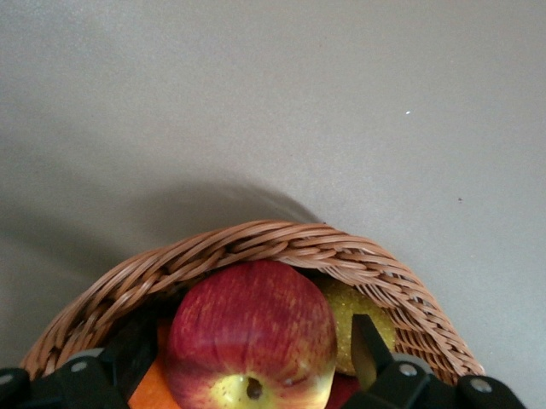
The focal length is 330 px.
Query: What planar move lines the claw up with the basket located at (x=154, y=277), no forward motion (centimetres)?
Result: left 4.0, up 3.5
Query: Tell me the gap between the fingertips and the apple located at (x=252, y=344). I need it in centimetres.
Result: 5.1
